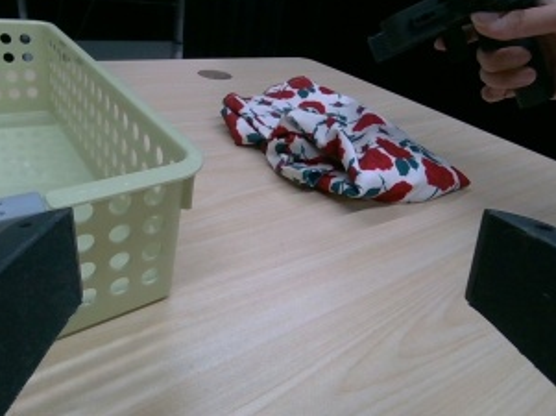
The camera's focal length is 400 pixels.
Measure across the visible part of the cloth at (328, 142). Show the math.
Actual size ≈ 22.2 cm
Edge pixels: (227, 96), (442, 194)
Size in pixels = √((442 - 227)² + (194 - 96)²) = 236 px
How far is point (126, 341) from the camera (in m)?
0.186
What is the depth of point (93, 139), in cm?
28.2
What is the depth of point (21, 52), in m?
0.352
